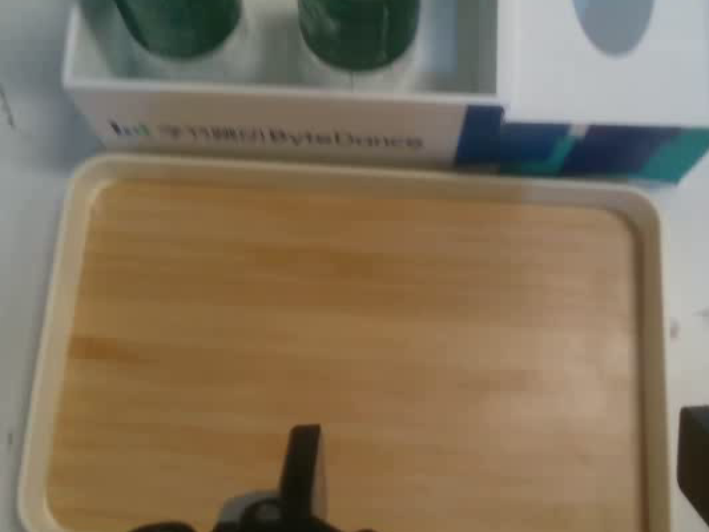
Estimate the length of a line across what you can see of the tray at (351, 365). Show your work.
Physical size ≈ 30.5 cm
Opposite edges: (40, 349), (663, 380)
Size in the image = √((663 - 40)² + (380 - 349)²) = 624 px
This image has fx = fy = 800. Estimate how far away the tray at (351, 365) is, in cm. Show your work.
Distance = focal length · physical size / size in the image = 800 · 30.5 / 624 = 39.1 cm
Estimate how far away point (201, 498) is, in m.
0.39
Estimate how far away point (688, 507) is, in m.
0.39
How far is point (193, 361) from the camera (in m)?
0.40
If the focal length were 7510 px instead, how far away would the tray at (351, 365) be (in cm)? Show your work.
Distance = focal length · physical size / size in the image = 7510 · 30.5 / 624 = 367.1 cm
